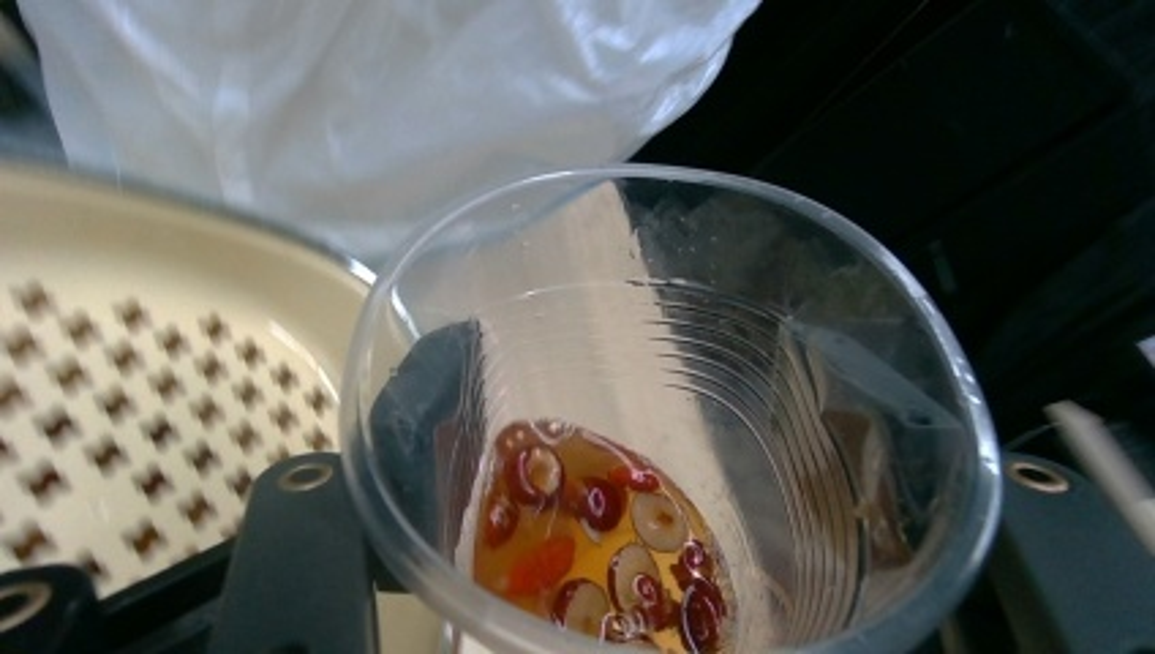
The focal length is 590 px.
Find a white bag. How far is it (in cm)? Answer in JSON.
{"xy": [330, 115], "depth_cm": 18.9}
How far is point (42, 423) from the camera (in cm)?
12.6
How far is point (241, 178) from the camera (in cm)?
20.3
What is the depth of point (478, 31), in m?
0.176
